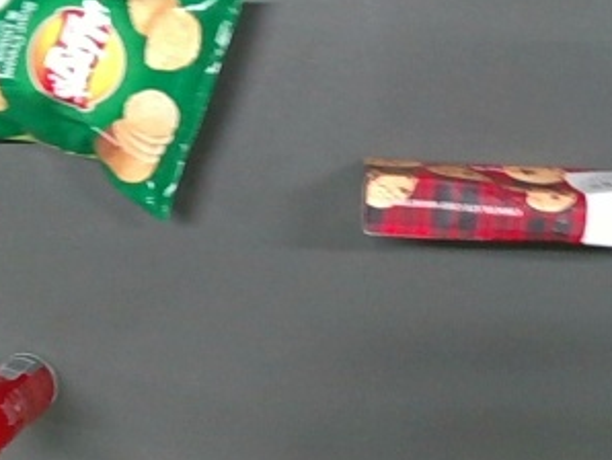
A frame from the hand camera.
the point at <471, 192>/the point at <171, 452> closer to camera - the point at <471, 192>
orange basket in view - NO
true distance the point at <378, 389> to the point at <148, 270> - 20.1 cm
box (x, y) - <537, 204>
